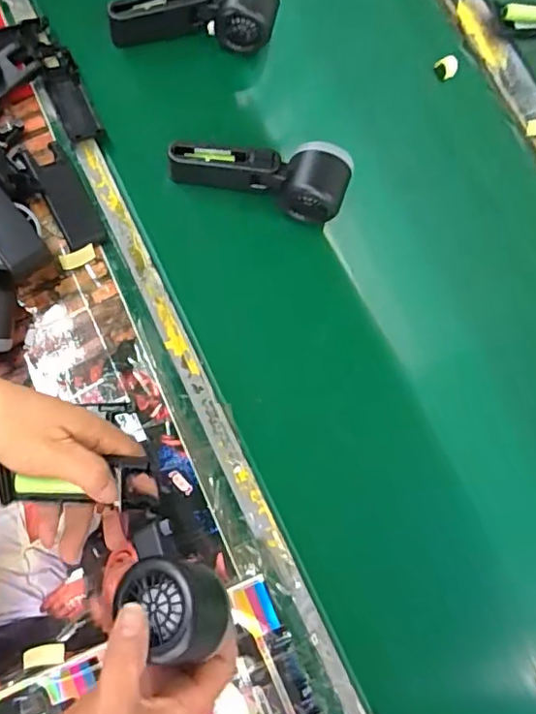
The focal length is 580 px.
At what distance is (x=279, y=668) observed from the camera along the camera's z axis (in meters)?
0.481

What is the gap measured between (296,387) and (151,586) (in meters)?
0.484

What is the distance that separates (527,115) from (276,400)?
41.1 centimetres

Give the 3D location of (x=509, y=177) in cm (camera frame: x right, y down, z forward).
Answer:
(24.0, -18.7, 68.4)

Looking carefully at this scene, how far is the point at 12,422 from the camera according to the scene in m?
0.300

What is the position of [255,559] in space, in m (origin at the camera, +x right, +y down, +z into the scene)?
(-0.017, 0.174, 0.494)

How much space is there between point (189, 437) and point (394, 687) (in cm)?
38.5

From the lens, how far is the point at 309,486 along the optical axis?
2.557 feet

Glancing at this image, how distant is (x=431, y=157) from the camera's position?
2.261 feet

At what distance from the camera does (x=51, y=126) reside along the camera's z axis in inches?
21.41

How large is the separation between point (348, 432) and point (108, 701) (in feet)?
1.752

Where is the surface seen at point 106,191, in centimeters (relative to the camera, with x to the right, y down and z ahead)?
(-16.3, -16.0, 54.4)

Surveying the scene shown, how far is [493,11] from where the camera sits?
26.45 inches

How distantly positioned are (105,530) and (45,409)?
19.6 cm

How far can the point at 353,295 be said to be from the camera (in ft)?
2.495

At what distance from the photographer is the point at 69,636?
0.447 meters

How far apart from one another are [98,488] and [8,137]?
1.250ft

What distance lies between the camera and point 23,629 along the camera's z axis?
1.450ft
